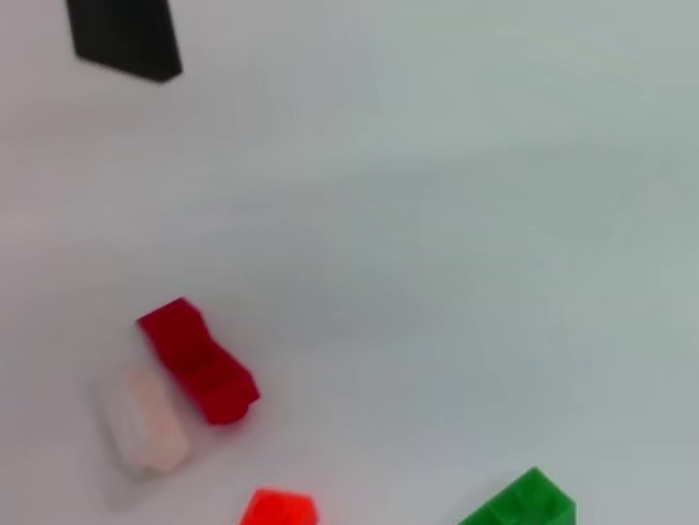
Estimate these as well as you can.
[request] I'm curious how wide the dark red block is.
[reply] around 0.6 in
